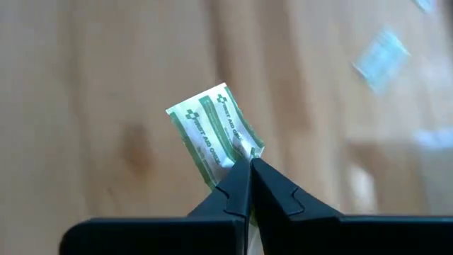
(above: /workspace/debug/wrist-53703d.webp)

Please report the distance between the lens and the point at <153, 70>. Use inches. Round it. 6 in
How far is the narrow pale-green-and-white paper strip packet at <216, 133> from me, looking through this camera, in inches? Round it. 4 in
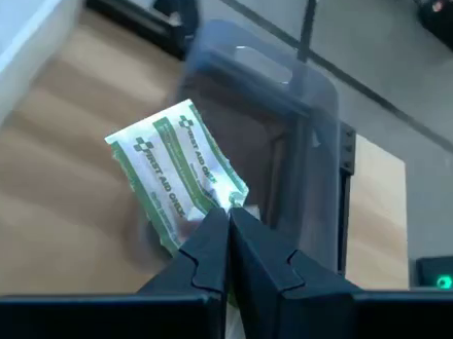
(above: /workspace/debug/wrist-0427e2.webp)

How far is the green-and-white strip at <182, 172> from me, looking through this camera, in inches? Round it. 4 in
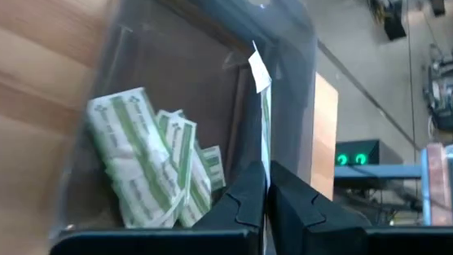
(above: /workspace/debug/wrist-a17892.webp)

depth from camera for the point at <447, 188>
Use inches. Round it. 36 in
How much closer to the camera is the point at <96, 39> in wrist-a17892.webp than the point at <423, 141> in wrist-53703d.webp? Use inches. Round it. 4 in
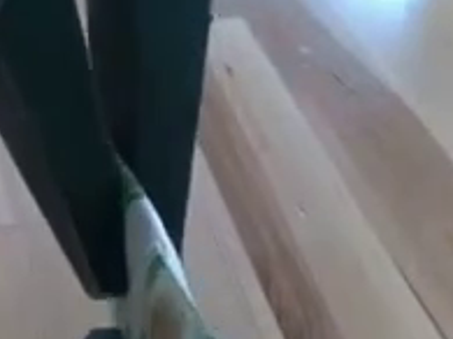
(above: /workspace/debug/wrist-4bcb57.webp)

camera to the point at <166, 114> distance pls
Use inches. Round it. 4 in
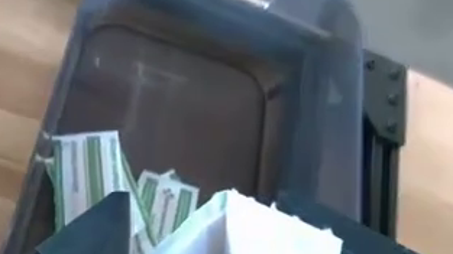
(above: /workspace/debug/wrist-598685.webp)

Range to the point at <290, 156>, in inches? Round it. 11 in
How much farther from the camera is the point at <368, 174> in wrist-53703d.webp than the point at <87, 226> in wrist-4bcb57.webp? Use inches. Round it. 5 in
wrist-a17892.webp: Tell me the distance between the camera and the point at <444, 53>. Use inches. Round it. 171 in
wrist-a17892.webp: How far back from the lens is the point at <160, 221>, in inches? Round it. 7 in
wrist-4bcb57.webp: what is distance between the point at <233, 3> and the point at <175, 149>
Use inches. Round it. 10 in
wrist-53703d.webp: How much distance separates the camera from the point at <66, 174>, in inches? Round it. 5 in
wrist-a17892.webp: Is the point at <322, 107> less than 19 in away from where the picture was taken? yes
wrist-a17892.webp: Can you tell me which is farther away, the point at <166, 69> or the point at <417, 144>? the point at <417, 144>
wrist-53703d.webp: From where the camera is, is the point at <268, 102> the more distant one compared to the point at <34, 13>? yes
